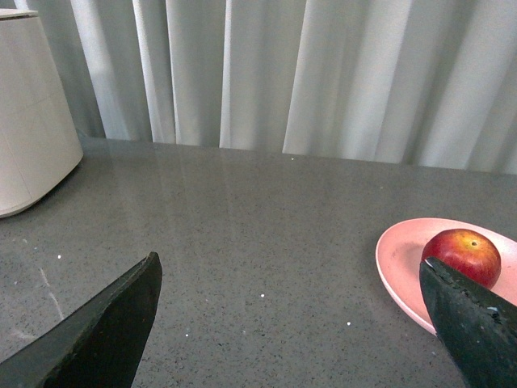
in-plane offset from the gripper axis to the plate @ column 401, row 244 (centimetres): right: 19.7, down: 21.8
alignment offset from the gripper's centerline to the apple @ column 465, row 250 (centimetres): right: 22.5, down: 16.0
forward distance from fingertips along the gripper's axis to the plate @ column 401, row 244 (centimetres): 28.8
